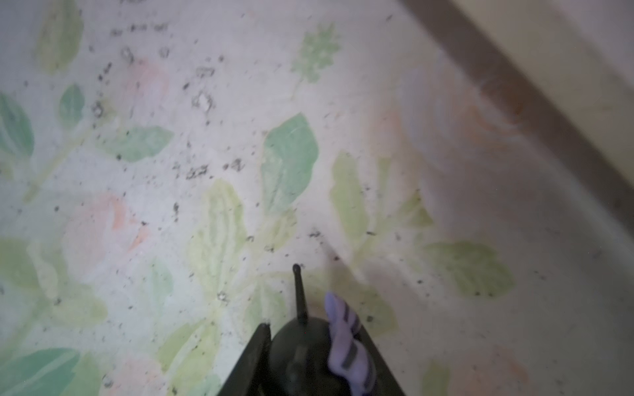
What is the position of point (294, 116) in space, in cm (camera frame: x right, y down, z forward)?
(-0.9, -4.8, 12.4)

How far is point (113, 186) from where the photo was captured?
0.12 meters

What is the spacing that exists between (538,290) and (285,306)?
0.14 meters

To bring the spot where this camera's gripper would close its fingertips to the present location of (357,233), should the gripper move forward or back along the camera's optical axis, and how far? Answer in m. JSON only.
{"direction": "forward", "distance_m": 0.028}

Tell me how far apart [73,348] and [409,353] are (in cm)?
17.7

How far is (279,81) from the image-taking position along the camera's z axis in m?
0.12

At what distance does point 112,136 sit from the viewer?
0.392 feet

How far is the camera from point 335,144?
0.406 feet

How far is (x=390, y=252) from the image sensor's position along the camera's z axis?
0.12 metres

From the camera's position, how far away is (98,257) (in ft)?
0.38

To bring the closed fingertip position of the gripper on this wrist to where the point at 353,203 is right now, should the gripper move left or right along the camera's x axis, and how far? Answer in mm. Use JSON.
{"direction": "right", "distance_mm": 25}

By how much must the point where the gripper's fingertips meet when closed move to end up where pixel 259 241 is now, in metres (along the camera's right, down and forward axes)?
(-0.027, -0.034, 0.026)

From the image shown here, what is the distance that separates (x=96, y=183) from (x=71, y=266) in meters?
0.04

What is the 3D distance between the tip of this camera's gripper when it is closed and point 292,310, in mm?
26

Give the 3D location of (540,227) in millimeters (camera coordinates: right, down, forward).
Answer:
(131, 9, 126)

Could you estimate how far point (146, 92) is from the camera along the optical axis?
12.1 centimetres

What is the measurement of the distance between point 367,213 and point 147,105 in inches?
5.23

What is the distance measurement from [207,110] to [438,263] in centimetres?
15.0

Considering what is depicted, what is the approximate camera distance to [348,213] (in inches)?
4.82

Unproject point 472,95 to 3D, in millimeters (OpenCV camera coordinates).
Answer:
(94, -62, 128)

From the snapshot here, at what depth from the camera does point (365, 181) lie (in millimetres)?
124

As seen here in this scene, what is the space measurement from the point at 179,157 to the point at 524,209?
0.641ft
